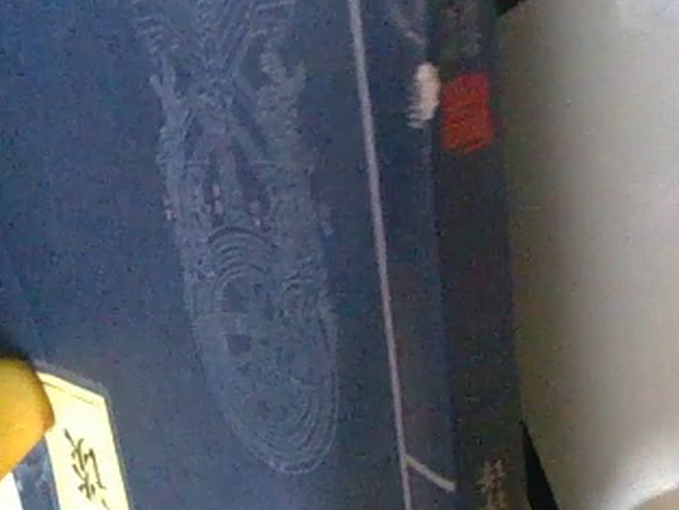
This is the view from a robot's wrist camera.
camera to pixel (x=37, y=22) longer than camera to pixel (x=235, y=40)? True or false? true
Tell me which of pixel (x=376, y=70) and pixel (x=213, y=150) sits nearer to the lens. pixel (x=376, y=70)
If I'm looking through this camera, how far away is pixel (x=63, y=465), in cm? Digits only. 17.1
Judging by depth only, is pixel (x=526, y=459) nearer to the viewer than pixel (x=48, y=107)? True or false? true
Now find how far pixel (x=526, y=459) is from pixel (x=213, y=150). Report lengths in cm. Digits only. 5.1
